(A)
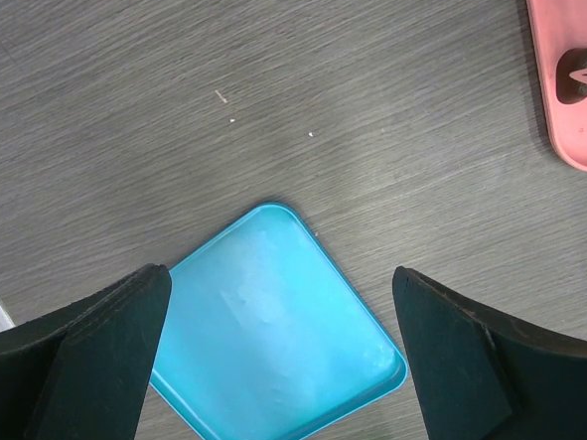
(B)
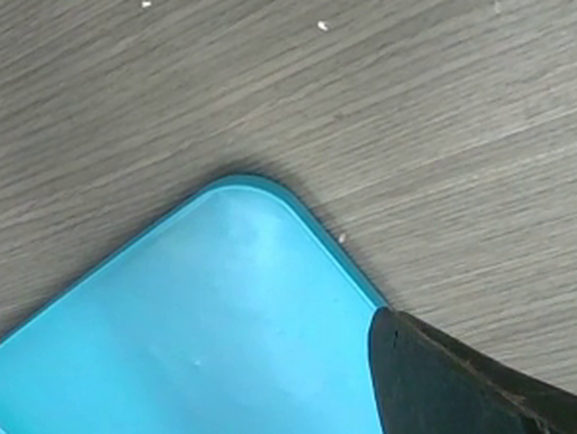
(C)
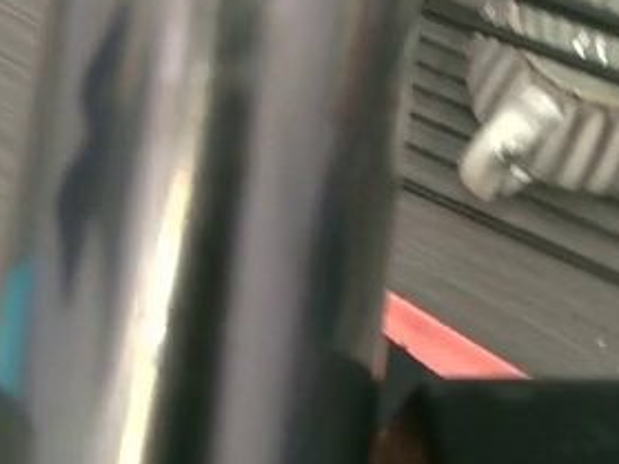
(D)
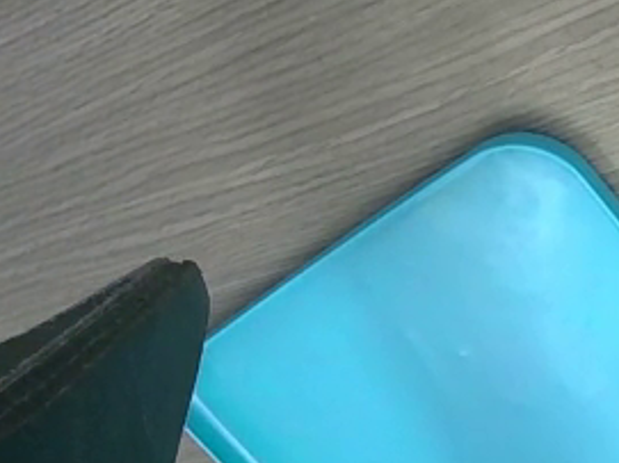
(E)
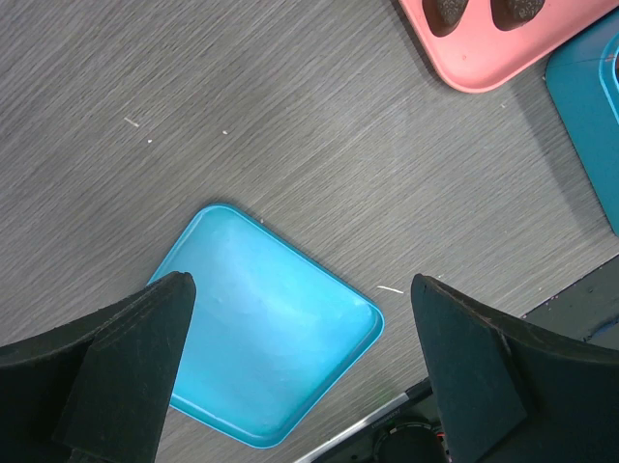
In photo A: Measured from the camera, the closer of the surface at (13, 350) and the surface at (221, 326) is the surface at (13, 350).
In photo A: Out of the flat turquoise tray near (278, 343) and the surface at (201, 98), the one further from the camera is the flat turquoise tray near (278, 343).
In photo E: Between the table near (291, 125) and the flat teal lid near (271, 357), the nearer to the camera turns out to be the table.
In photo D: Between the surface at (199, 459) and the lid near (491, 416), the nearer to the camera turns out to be the lid near (491, 416).
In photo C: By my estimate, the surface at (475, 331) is 14.9 in from the camera.
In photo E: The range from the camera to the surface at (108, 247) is 11.9 in.
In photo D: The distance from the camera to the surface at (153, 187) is 12.2 in.
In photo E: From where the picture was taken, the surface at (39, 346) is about 3.0 in away.
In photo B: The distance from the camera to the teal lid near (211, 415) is 12.0 in.
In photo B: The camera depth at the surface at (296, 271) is 10.6 in.
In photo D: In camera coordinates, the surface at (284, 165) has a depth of 11.3 in.
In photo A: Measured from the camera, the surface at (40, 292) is 12.5 in away.
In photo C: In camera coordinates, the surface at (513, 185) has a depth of 14.3 in.
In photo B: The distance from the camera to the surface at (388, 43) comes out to 9.2 in.
